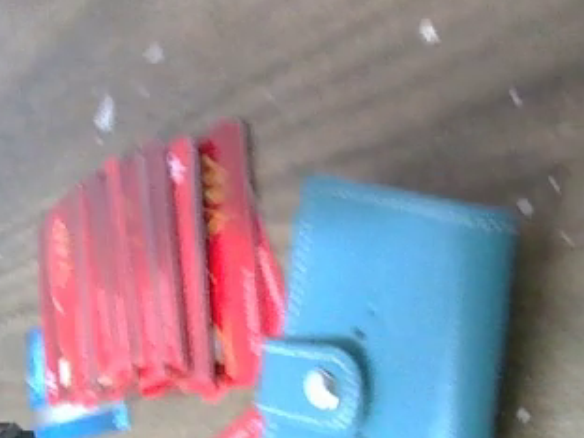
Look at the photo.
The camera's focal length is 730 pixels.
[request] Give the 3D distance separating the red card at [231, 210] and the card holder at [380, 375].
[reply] About 9.9 centimetres
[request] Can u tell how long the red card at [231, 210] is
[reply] About 9.0 centimetres
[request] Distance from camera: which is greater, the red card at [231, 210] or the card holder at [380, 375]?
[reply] The red card
